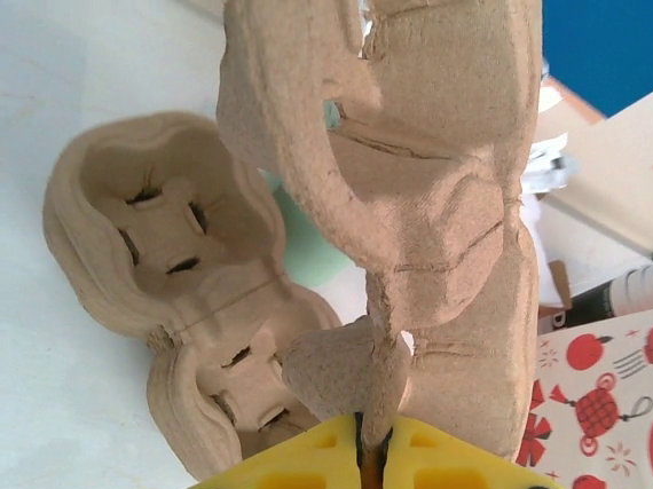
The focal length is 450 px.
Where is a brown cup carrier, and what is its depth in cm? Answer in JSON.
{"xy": [164, 229], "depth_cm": 26.1}
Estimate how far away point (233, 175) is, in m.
0.26
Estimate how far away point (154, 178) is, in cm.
25.2
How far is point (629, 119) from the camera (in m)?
0.54
